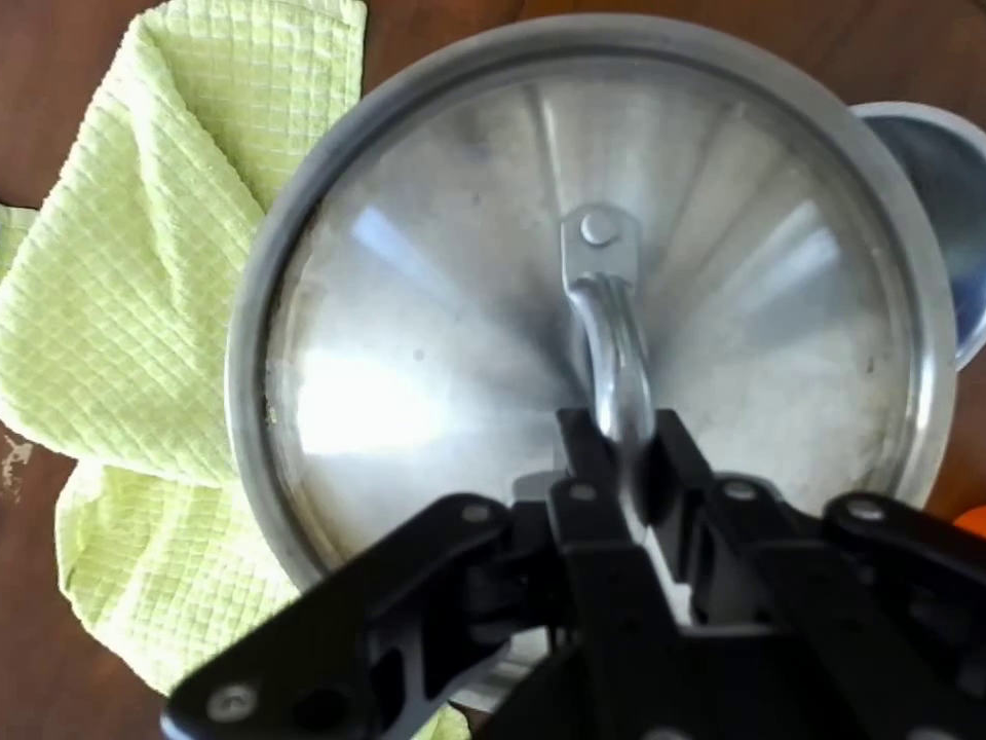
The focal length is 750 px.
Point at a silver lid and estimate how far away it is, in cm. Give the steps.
Position in the image: (408, 358)
Edges: (231, 328), (932, 235)
Size in the image = √((932 - 231)² + (328 - 235)²) = 707 px
Physical size ≈ 17.6 cm
Depth = focal length × physical size / size in the image = 750 × 17.6 / 707 = 18.7 cm
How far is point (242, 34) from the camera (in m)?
0.36
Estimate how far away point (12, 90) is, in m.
0.37
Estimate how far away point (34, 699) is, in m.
0.53
